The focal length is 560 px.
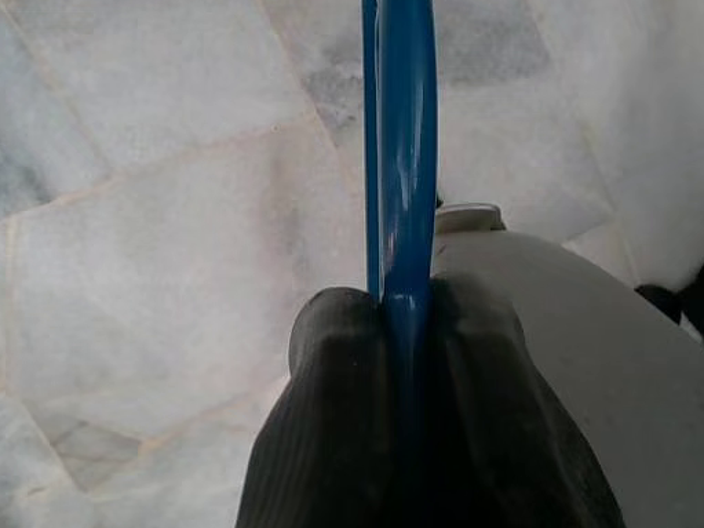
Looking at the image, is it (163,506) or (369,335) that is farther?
(163,506)

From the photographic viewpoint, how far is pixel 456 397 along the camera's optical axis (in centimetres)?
6.4

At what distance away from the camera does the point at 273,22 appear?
1.917 ft

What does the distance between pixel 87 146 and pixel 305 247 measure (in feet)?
0.836

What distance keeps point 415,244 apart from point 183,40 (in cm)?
58.8

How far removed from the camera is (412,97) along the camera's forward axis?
78mm

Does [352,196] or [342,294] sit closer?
[342,294]

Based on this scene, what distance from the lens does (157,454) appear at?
0.669 metres

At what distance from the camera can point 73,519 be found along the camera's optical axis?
0.691m

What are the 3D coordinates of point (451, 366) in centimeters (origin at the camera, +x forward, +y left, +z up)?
(6.7, -1.2, -1.2)

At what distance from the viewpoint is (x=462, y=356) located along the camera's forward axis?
6.7cm

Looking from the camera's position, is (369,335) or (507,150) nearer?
(369,335)

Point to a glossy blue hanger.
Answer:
[400, 110]

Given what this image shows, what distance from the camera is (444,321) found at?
0.244 ft

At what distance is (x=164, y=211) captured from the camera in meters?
0.617

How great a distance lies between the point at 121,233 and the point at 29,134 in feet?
0.456

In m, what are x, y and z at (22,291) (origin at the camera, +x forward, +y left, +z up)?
(0.637, 0.371, -0.031)
